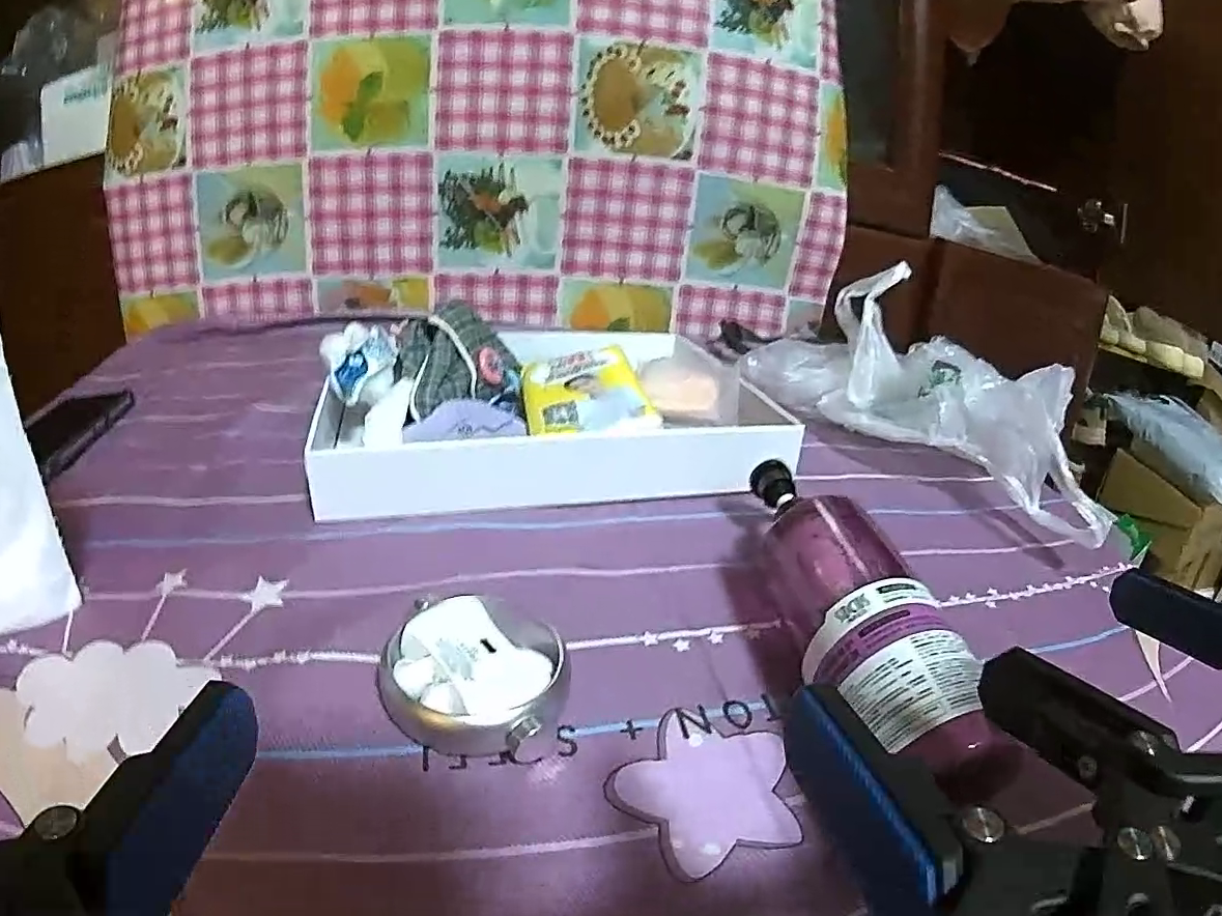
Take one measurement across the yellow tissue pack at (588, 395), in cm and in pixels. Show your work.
True span ≈ 6.7 cm
Edges: (524, 408), (640, 386)
Apparent span = √((640 - 524)² + (408 - 386)²) = 118 px
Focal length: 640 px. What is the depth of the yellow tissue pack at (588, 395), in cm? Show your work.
Distance from the camera = focal length · true span / apparent span = 640 · 6.7 / 118 = 36.3 cm
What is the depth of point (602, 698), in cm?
21.4
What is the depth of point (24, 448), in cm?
20.5
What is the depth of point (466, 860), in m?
0.16
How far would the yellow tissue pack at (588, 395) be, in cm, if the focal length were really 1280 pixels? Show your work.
Distance from the camera = focal length · true span / apparent span = 1280 · 6.7 / 118 = 72.7 cm
